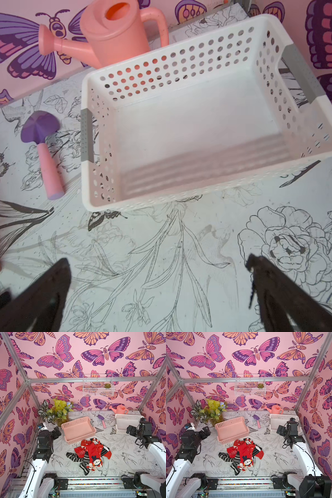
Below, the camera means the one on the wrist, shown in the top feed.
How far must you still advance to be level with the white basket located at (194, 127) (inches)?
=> 9.6 inches
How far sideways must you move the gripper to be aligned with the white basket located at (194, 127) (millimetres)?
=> 53 millimetres right
